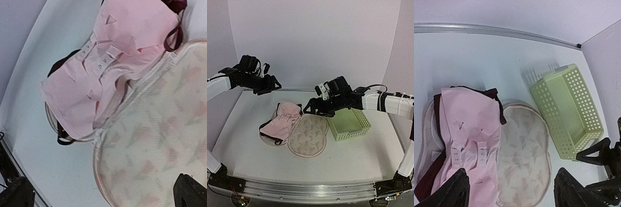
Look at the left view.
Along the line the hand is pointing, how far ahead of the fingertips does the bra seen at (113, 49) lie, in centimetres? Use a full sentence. The fingertips would draw even with the bra seen at (113, 49) after a forward move of 20.0 centimetres.
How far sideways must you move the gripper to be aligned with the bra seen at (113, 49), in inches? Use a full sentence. The TCP must translate sideways to align with the bra seen at (113, 49), by 0.5 inches right.
